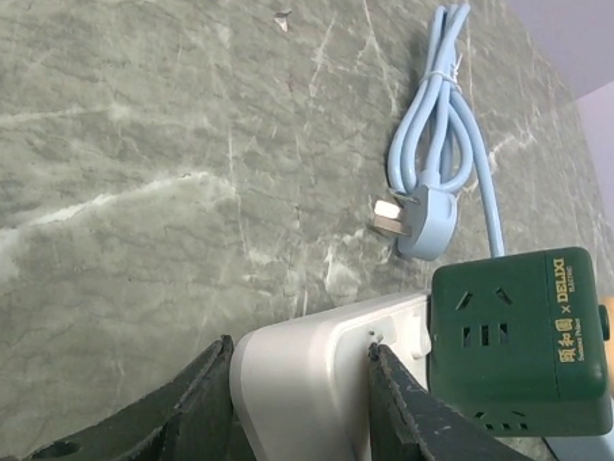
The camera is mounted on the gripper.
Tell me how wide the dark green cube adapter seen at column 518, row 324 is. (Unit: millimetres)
I'd estimate 53 millimetres.
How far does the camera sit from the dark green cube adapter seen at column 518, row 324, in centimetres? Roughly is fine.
Somewhere near 17 centimetres.
